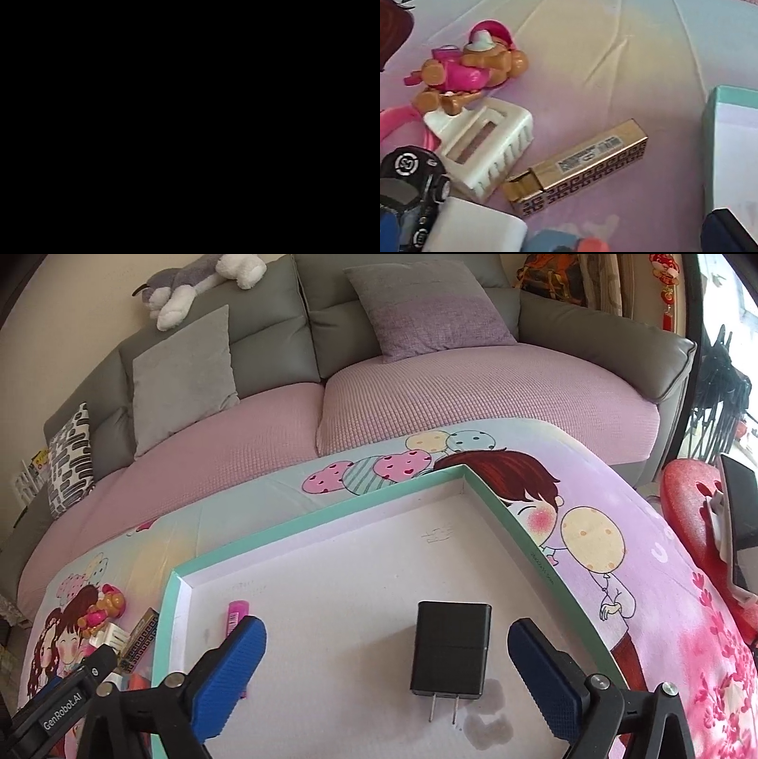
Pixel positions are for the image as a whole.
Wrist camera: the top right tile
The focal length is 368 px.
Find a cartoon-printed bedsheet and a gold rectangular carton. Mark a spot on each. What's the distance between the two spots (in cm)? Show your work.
Cartoon-printed bedsheet: pixel (610, 32), depth ≈ 27.4 cm
Gold rectangular carton: pixel (579, 167), depth ≈ 18.5 cm
Gap across the image ≈ 9.3 cm
Depth gap = 27.4 - 18.5 = 8.9 cm
Total distance = sqrt(gap across the image^2 + depth gap^2) = sqrt(9.3^2 + 8.9^2) = 12.9 cm
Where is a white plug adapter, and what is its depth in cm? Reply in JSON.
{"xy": [472, 250], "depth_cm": 15.1}
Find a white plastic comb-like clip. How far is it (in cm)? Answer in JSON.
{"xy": [490, 146], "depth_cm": 18.0}
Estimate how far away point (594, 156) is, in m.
0.188
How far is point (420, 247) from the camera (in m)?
0.157
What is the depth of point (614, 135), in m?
0.196
